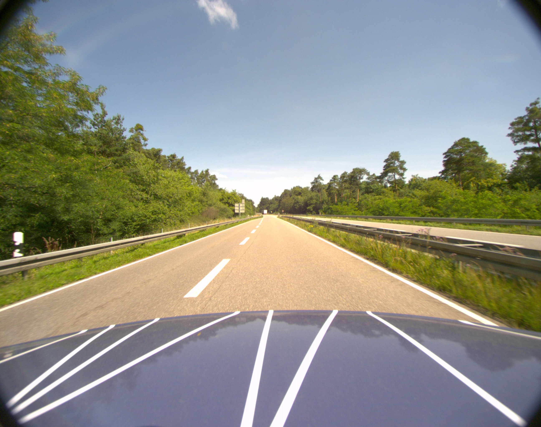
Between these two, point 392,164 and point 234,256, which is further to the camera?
point 392,164

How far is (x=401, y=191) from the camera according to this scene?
182 ft

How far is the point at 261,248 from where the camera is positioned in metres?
9.14

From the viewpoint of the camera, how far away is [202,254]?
26.9 feet

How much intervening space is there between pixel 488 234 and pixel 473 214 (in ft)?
21.7

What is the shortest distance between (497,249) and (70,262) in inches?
566

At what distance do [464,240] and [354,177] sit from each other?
63.2 m

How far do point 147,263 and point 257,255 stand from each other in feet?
13.3

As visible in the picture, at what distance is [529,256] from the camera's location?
616 cm

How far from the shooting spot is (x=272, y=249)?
887cm

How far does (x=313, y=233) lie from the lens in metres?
14.1

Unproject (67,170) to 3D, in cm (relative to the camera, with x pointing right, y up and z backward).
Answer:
(-830, 183, -772)

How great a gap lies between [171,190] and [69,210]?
704 inches

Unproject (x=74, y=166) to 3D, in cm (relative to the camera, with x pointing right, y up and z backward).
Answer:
(-826, 207, -797)

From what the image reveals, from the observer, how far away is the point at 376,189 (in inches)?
2770

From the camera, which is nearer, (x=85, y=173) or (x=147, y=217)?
(x=85, y=173)

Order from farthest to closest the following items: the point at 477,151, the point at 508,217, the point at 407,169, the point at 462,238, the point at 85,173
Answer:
the point at 407,169 > the point at 477,151 > the point at 508,217 > the point at 462,238 > the point at 85,173

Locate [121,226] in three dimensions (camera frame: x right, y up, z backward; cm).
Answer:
(-1264, -91, -1598)

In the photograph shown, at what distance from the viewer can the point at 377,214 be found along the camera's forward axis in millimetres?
29010

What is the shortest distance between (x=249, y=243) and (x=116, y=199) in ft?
40.9

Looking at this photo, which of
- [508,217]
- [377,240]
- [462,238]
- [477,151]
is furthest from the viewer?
[477,151]

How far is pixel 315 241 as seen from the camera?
35.0ft

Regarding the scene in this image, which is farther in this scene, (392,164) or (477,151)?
(392,164)
